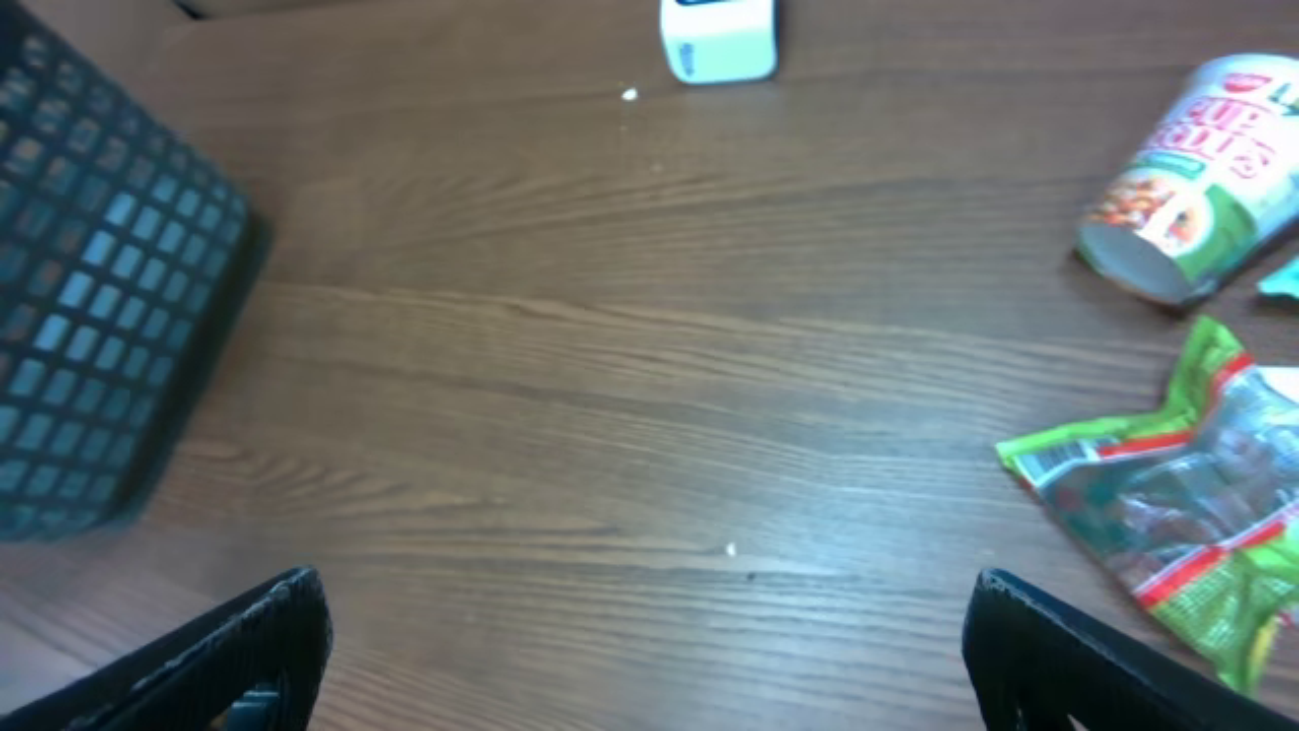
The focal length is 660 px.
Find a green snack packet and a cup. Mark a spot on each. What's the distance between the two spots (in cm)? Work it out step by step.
Green snack packet: at (1166, 484), depth ≈ 32.8 cm
Cup: at (1198, 204), depth ≈ 33.6 cm
Gap in the image plane ≈ 14.5 cm
Depth gap = 33.6 - 32.8 = 0.8 cm
Total distance = sqrt(gap in the image plane^2 + depth gap^2) = sqrt(14.5^2 + 0.8^2) = 14.5 cm
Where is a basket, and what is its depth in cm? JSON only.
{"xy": [132, 244], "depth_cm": 53.2}
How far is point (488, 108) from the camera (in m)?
0.64
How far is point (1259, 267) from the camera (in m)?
0.38
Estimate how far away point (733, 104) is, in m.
0.55
